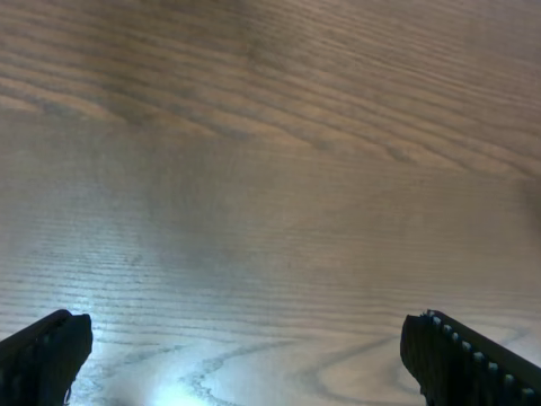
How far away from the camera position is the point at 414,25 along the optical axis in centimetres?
36.1

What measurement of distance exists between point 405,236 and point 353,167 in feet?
0.309

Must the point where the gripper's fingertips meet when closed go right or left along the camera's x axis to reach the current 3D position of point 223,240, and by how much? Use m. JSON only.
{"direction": "left", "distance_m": 0.034}

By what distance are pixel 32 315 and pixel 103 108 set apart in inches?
6.59

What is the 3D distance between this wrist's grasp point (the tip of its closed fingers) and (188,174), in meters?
0.221

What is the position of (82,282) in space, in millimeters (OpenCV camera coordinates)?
(-148, 63, 279)

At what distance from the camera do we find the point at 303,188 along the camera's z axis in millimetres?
337

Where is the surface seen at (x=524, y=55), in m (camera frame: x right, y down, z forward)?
(0.278, -0.161, 0.414)

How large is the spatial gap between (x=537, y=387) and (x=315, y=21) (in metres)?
0.326

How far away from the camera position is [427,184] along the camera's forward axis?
0.385 metres

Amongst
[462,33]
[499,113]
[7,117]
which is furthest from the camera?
[499,113]

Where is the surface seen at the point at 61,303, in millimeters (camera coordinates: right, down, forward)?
(-163, 79, 275)

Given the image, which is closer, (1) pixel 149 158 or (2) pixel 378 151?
(1) pixel 149 158

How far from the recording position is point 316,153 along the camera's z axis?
13.29 inches

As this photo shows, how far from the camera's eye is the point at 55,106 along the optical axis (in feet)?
0.856

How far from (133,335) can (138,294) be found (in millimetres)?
35

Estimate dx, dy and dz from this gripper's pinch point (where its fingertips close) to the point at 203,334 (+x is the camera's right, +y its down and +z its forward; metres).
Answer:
(-0.053, 0.081, 0.222)

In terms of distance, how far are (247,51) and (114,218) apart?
176mm

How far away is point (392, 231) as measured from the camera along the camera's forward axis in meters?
0.375

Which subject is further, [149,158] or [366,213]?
[366,213]

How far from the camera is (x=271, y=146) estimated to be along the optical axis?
322 millimetres

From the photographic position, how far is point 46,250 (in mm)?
268

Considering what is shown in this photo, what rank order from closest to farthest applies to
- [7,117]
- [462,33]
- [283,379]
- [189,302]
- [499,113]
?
[7,117], [189,302], [283,379], [462,33], [499,113]

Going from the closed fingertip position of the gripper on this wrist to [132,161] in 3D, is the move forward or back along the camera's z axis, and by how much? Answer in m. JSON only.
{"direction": "forward", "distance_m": 0.189}

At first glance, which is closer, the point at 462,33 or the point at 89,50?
the point at 89,50

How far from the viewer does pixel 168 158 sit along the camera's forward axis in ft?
0.960

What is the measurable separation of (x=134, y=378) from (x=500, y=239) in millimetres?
410
